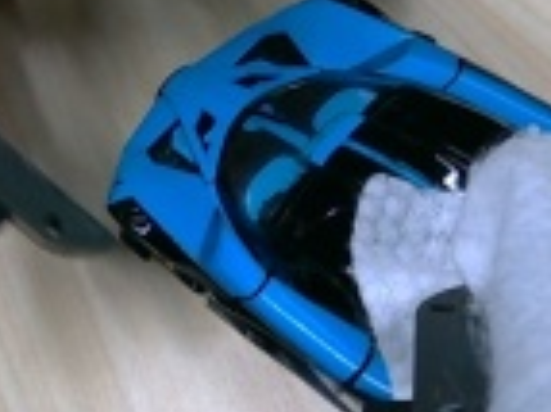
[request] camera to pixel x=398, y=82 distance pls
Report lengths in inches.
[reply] 6.3 in
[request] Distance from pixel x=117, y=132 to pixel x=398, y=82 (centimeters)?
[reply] 8.3 cm
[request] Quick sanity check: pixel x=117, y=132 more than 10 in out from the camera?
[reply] no
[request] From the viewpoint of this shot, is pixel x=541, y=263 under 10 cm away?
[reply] yes
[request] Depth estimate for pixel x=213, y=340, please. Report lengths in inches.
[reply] 6.8 in
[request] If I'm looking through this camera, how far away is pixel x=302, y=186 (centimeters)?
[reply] 15.3 cm
